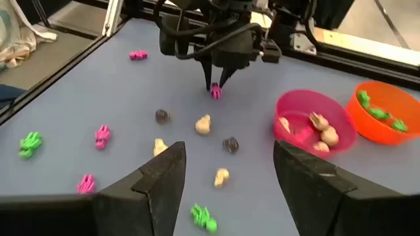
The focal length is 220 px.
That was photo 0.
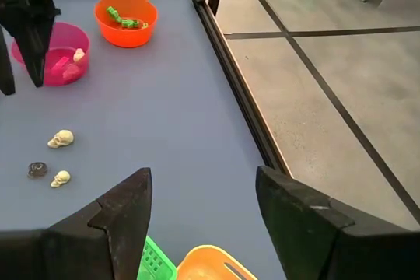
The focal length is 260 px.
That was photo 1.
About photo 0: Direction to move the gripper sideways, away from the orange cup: left.
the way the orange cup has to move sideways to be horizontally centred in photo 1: right.
